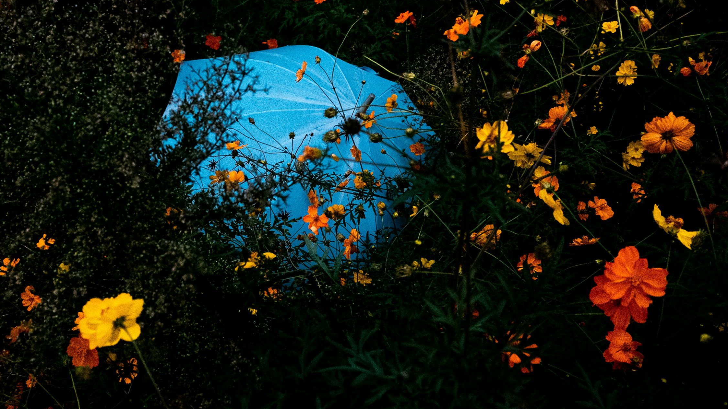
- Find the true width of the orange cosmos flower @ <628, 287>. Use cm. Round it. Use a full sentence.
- A gripper closing on the orange cosmos flower @ <628, 287> needs an opening of about 6 cm.
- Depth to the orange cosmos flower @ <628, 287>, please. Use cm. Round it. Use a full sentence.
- The estimated depth of the orange cosmos flower @ <628, 287> from the camera is 50 cm.
